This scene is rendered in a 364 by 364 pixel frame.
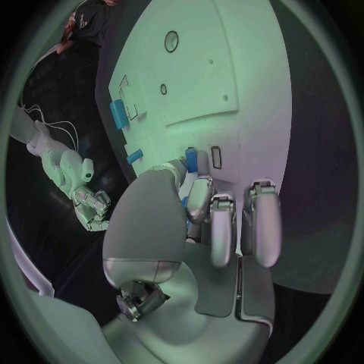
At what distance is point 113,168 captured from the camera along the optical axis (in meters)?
1.042

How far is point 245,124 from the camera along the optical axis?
8.7 cm

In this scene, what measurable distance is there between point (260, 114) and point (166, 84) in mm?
114

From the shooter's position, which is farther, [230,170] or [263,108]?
[230,170]

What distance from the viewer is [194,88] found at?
0.305 ft

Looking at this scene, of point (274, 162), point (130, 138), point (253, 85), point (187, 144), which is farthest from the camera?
point (130, 138)

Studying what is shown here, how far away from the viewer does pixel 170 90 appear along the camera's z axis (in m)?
0.113

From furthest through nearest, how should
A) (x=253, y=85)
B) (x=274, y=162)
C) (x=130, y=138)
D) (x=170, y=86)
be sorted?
1. (x=130, y=138)
2. (x=170, y=86)
3. (x=274, y=162)
4. (x=253, y=85)

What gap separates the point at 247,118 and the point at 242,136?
18mm

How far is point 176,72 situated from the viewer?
9.5 cm

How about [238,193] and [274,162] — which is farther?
[238,193]

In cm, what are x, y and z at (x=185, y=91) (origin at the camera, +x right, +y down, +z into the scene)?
(0.2, -8.5, 10.2)

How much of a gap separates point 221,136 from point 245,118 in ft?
0.104

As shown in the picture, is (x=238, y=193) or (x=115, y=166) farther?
(x=115, y=166)

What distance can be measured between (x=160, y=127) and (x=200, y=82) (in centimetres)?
10.0

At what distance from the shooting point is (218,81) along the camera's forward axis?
0.076m

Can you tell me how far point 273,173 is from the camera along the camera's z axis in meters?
0.089

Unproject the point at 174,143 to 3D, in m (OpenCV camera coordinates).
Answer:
(-0.017, -0.053, 0.167)

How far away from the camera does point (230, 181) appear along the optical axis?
13.0 cm

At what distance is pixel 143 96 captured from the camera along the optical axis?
6.06 inches

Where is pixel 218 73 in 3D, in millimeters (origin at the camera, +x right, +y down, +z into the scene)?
(32, -81, 72)

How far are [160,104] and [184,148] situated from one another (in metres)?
0.066
